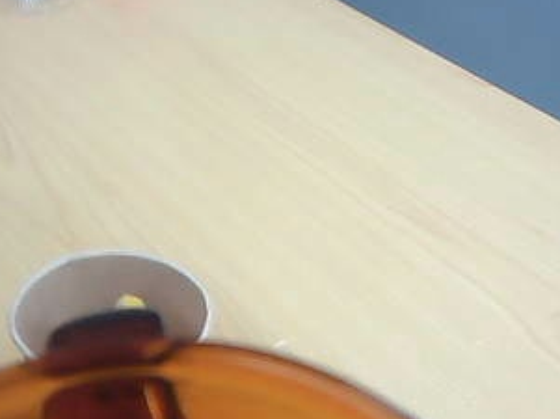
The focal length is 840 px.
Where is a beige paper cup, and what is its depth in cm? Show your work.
Position in the image: (84, 283)
Opposite edges: (12, 310), (204, 289)
Apparent size = sqrt((204 - 12)^2 + (310 - 289)^2) = 193 px
True size: about 7.4 cm
Depth = focal length * true size / apparent size = 840 * 7.4 / 193 = 32.2 cm
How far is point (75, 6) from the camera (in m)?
0.757
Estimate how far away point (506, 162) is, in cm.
61.4
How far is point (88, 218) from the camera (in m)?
0.522
